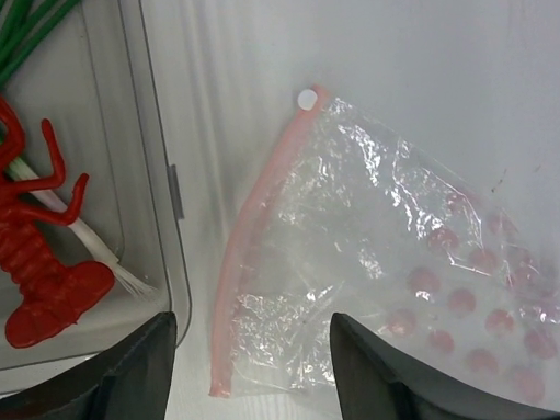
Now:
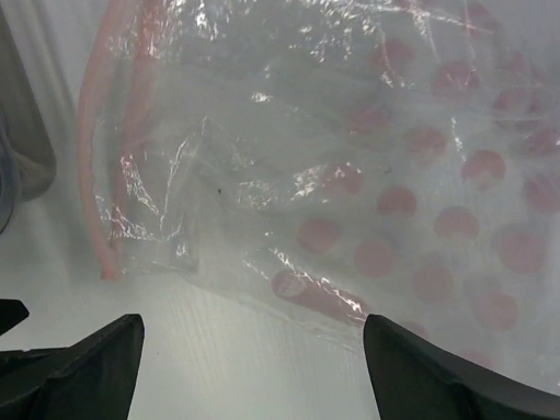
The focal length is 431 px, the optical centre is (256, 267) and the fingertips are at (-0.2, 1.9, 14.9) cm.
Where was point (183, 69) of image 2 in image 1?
[302, 231]
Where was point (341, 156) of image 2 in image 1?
[404, 305]
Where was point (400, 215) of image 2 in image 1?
[442, 351]
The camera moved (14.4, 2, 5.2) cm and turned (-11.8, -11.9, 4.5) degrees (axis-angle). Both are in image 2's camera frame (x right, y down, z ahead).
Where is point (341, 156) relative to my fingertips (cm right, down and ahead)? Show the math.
Same point in image 1: (404, 305)
Lens distortion: small
With the camera's turn undone = (404, 305) rotated by (11.8, 11.9, -4.5) degrees = (514, 198)
Shift in x = 514 - 341 = 173 px
Pixels from centre = 514 - 256 = 258 px
Depth = (focal length × move right - pixels from centre × move ahead) / shift = (431 × 14.4 - 258 × 5.2) / 173 = (6206.4 - 1341.6) / 173 = 4864.8 / 173 = 28.1 cm
Right of the camera = (x - centre x) × depth / focal length = (341 - 256) × 28.1 / 431 = 5.5 cm
Down from the camera = (y - centre y) × depth / focal length = (156 - 267) × 28.1 / 431 = -7.2 cm
Offset = (right, down, depth) - fingertips = (5.5, -7.2, 28.1) - (-0.2, 1.9, 14.9) = (5.7, -9.1, 13.2) cm
If I closed now, would that point be between the fingertips? no
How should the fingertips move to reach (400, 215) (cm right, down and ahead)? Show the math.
Same point in image 1: (442, 351)
Lens distortion: small
With the camera's turn undone = (442, 351) rotated by (11.8, 11.9, -4.5) degrees = (560, 246)
Shift in x = 560 - 400 = 160 px
Pixels from centre = 560 - 256 = 304 px
Depth = (focal length × move right - pixels from centre × move ahead) / shift = (431 × 14.4 - 304 × 5.2) / 160 = (6206.4 - 1580.8) / 160 = 4625.6 / 160 = 28.9 cm
Right of the camera = (x - centre x) × depth / focal length = (400 - 256) × 28.9 / 431 = 9.7 cm
Down from the camera = (y - centre y) × depth / focal length = (215 - 267) × 28.9 / 431 = -3.5 cm
Offset = (right, down, depth) - fingertips = (9.7, -3.5, 28.9) - (-0.2, 1.9, 14.9) = (9.9, -5.4, 14.0) cm
If I closed now, would that point be between the fingertips? no
